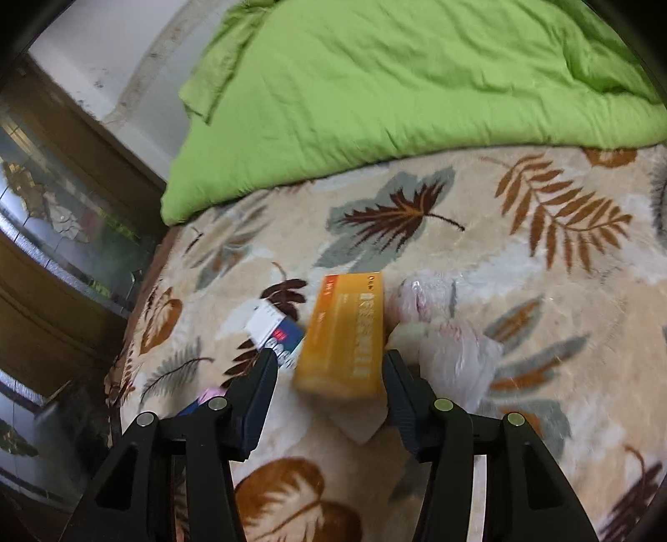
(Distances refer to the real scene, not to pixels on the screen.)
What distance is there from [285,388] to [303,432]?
0.044 meters

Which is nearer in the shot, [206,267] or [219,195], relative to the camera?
[206,267]

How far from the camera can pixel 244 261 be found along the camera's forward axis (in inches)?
12.45

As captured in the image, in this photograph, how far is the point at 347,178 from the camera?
0.323 m

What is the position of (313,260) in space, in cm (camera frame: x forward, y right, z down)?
(27.1, -1.7, -2.9)

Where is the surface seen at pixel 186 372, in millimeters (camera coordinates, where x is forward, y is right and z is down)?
(283, -186, 110)

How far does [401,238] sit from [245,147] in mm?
310

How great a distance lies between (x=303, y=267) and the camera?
27.2 cm

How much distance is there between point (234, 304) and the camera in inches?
11.29

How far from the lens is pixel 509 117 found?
7.24 inches

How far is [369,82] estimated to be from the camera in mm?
265

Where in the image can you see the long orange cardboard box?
[348, 333]

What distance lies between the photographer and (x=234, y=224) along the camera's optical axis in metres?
0.397

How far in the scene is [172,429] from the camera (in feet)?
0.213

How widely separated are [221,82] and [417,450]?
1.819 ft

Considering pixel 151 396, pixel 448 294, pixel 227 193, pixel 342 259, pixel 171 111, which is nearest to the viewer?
pixel 448 294

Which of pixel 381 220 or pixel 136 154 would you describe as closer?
pixel 381 220

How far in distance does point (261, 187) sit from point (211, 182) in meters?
0.118
